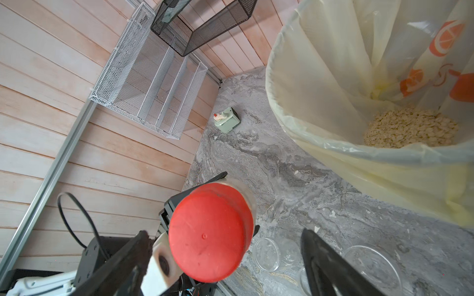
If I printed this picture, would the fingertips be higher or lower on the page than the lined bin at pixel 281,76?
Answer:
lower
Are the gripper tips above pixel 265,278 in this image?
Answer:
yes
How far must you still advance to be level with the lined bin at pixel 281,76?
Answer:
approximately 189 millimeters
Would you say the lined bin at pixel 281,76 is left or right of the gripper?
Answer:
right
